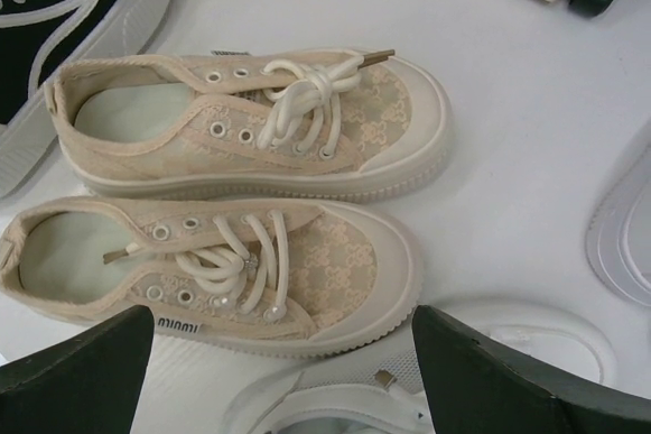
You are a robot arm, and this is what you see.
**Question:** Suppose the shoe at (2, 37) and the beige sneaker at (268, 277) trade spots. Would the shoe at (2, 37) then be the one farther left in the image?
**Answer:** no

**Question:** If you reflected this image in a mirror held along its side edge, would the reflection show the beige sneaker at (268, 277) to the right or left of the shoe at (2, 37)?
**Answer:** left

